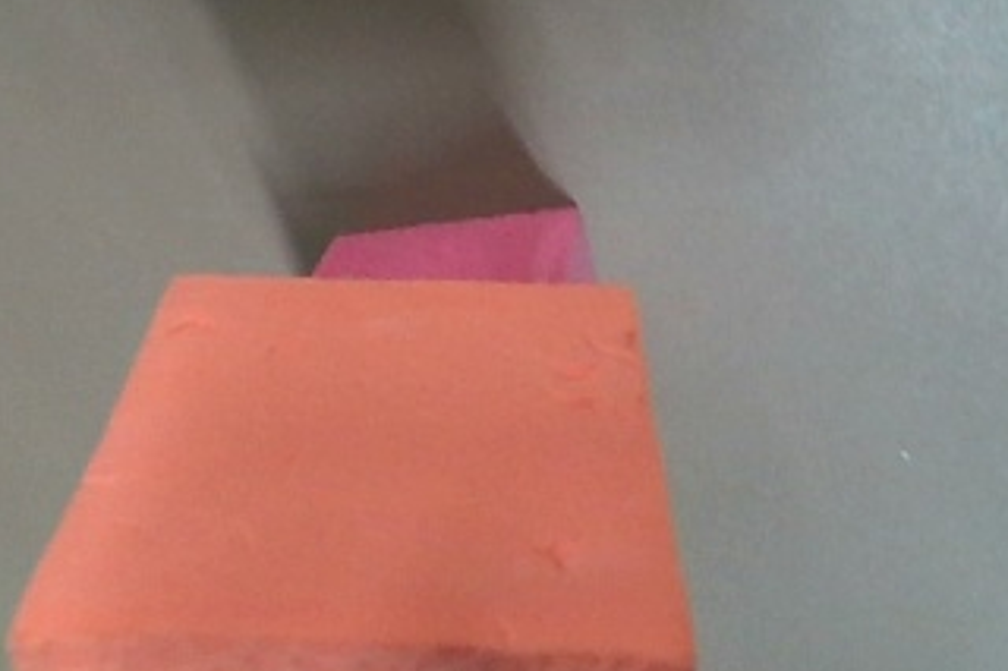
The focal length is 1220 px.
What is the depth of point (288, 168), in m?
0.282
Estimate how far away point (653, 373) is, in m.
0.287
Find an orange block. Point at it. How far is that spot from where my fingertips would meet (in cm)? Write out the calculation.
Where the fingertips would meet: pixel (393, 637), depth ≈ 16.4 cm
Orange block: pixel (351, 637), depth ≈ 10.0 cm
Forward = object depth - fingertip depth = 10.0 - 16.4 = -6.4 cm
Right of the fingertips ≈ 0.1 cm
Down from the fingertips ≈ -2.3 cm
Straight-line distance = √(forward² + right² + down²) = √((-6.4)² + 0.1² + (-2.3)²) = 6.8 cm
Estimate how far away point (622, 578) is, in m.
0.105
